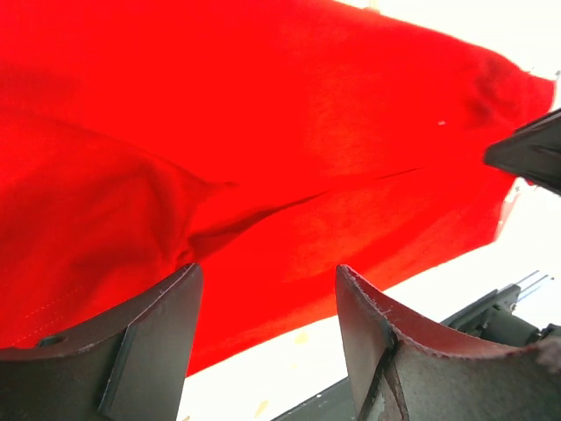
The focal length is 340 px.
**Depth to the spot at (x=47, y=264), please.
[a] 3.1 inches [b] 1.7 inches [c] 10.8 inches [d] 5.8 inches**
d

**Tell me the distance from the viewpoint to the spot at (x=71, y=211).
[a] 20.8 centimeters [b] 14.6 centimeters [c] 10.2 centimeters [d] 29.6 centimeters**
b

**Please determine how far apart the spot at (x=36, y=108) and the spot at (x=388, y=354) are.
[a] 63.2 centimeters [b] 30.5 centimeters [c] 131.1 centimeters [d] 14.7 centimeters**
d

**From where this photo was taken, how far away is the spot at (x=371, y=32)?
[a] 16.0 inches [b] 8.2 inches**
b

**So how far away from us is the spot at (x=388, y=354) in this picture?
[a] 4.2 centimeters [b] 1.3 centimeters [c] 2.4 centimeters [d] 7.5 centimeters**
d

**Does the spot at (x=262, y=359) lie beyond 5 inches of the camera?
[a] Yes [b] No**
a

